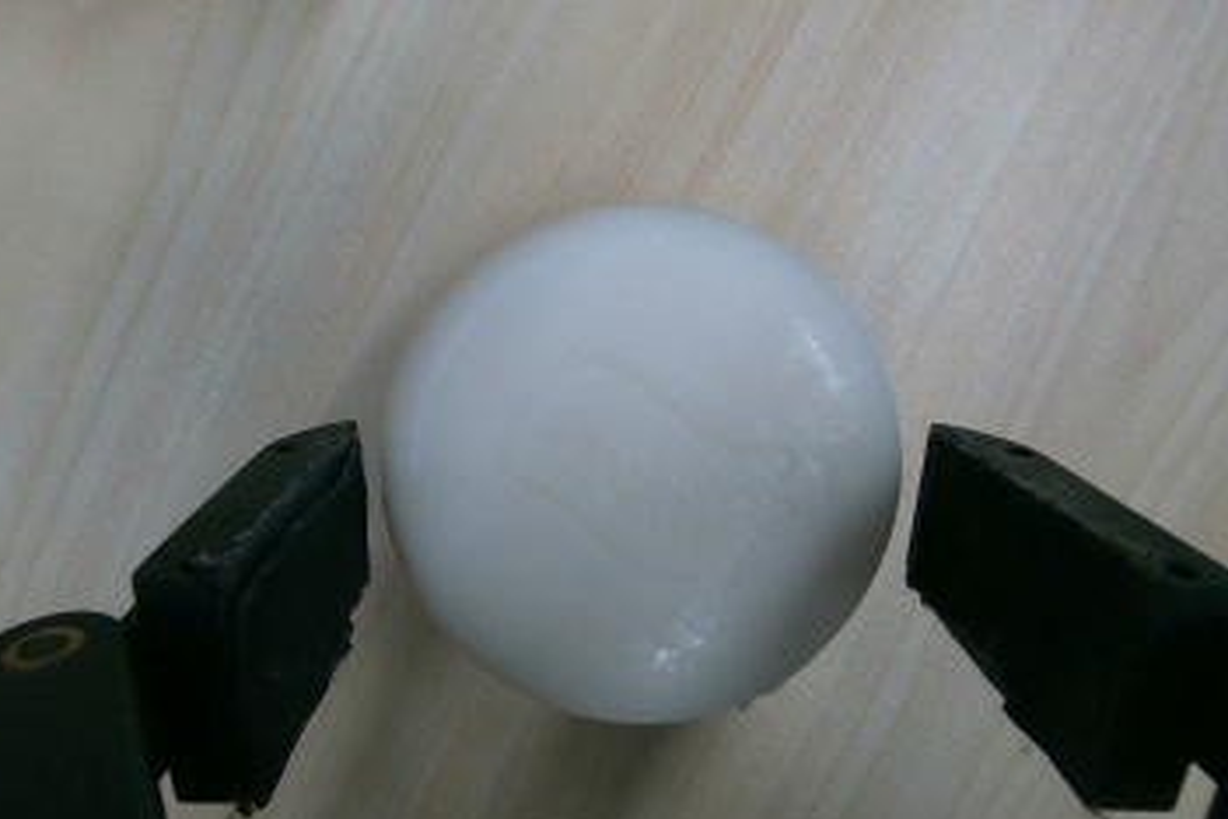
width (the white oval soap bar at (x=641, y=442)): 6.3cm
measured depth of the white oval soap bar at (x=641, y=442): 9.0cm
